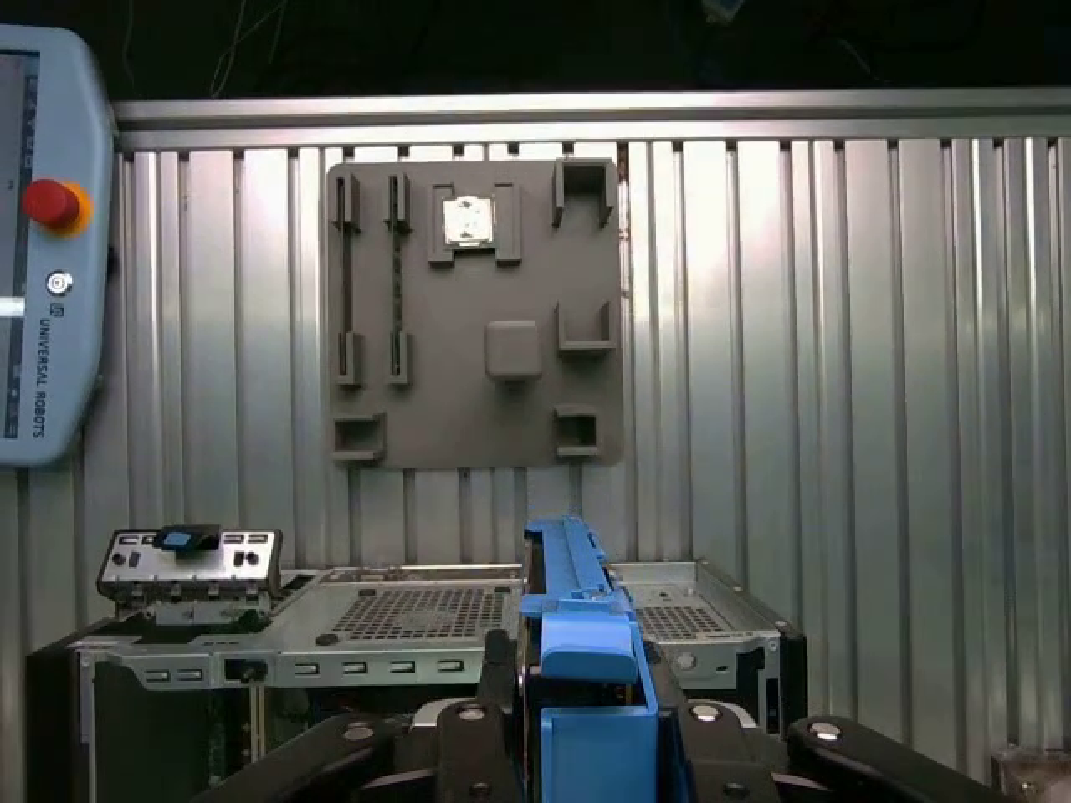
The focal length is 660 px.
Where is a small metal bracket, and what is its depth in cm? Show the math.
Location: (186, 561)
Endpoints: (99, 575), (280, 575)
Span in pixels = 280 − 99 = 181 px
Physical span ≈ 9.2 cm
Distance = focal length × physical span / span in pixels = 660 × 9.2 / 181 = 33.5 cm
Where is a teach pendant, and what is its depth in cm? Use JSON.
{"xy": [42, 251], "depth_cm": 43.8}
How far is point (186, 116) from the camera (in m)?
0.475
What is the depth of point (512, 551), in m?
0.477
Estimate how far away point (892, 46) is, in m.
1.327
